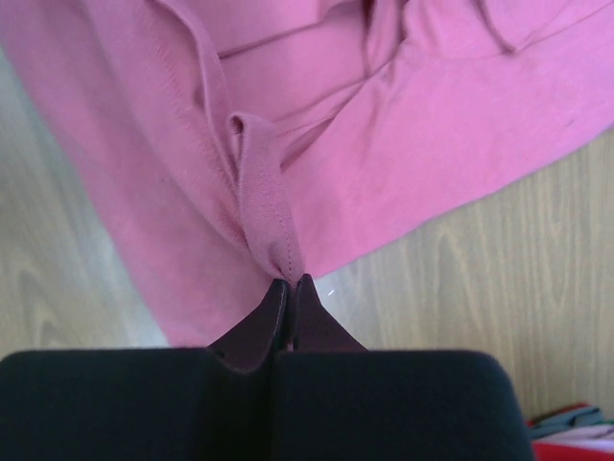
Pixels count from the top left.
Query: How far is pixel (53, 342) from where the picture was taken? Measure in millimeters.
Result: 246 millimeters.
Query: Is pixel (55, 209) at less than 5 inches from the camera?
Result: Nope.
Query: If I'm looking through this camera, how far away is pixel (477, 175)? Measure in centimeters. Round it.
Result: 27 centimeters.
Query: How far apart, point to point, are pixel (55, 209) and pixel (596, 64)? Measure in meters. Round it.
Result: 0.38 meters.
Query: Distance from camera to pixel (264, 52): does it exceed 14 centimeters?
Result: Yep.
